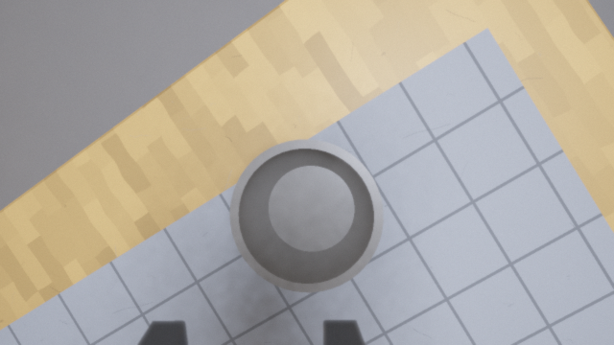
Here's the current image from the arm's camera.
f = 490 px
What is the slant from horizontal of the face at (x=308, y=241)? Approx. 0 degrees.
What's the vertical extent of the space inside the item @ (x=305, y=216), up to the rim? Approx. 3 centimetres.
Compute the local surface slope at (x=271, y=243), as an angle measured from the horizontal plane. Approx. 63 degrees.
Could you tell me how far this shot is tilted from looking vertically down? Approx. 7 degrees.
